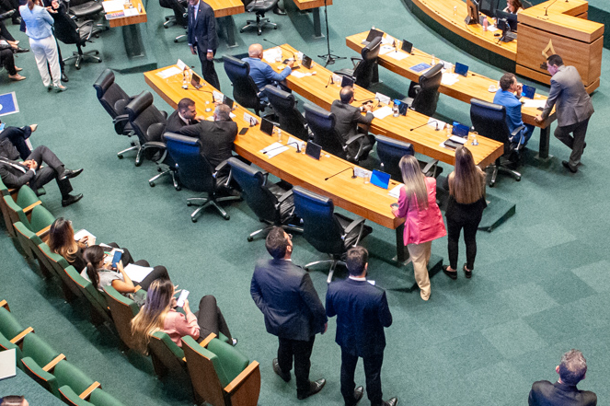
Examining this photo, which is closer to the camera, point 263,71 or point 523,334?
point 523,334

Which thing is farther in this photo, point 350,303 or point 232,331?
point 232,331

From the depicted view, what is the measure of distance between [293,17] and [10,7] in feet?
14.3

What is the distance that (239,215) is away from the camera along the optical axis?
768cm

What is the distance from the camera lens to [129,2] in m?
10.8

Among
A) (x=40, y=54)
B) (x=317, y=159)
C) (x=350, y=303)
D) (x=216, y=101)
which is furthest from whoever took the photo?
(x=40, y=54)

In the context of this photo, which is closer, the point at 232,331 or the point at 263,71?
the point at 232,331

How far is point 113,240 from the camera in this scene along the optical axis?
24.7 feet

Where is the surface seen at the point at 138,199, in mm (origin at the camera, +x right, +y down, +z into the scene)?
(-1696, -45, 8109)

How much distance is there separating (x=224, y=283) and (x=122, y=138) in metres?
3.23

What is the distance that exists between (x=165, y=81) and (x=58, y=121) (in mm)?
1567

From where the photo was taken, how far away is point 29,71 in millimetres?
11229

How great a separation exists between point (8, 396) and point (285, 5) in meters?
9.59

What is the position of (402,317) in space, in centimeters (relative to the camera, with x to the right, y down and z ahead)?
(79, 92, 619)

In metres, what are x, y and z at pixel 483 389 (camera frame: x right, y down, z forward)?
(1.27, 1.33, 5.41)

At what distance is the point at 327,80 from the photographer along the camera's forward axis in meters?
9.06

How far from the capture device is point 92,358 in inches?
239

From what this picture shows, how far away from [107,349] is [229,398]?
148 cm

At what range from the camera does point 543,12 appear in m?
9.34

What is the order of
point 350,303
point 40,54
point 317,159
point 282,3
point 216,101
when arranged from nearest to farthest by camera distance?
1. point 350,303
2. point 317,159
3. point 216,101
4. point 40,54
5. point 282,3

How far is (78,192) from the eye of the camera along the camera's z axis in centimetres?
831

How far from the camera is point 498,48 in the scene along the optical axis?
10043mm

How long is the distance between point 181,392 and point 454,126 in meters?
3.61
